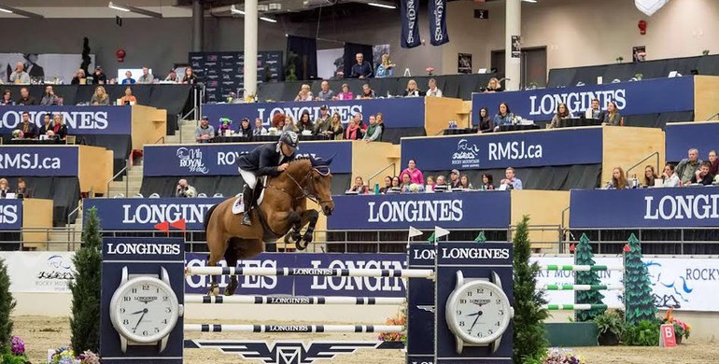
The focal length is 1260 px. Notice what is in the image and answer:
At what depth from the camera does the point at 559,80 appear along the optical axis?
32625 mm

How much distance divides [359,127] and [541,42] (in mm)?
11008

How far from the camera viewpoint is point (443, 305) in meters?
12.0

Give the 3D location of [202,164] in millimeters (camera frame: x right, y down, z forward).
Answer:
(-4156, -456, 33188)

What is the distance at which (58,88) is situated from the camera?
37906 mm

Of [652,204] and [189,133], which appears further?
[189,133]

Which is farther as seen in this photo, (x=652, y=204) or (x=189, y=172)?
(x=189, y=172)

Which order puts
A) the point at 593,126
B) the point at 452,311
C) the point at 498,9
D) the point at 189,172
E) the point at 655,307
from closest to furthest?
the point at 452,311
the point at 655,307
the point at 593,126
the point at 189,172
the point at 498,9

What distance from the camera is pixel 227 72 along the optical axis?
4369cm

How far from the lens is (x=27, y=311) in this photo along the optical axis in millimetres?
27609

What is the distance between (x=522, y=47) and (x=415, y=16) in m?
5.05

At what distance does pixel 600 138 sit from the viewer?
27.0 meters

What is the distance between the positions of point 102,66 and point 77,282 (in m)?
36.2

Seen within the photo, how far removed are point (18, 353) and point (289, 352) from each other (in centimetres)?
316

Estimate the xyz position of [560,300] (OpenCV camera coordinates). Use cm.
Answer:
(347, 204, 2166)

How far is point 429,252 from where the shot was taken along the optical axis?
12367mm

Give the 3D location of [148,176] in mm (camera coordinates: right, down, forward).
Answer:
(-5686, -138, 33781)

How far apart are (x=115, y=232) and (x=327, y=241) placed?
531cm

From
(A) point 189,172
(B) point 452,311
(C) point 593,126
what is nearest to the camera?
(B) point 452,311

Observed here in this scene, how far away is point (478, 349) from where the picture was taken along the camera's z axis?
1198 centimetres

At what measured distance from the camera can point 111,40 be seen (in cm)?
4778

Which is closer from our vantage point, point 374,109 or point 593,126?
point 593,126

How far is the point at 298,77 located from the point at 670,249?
910 inches
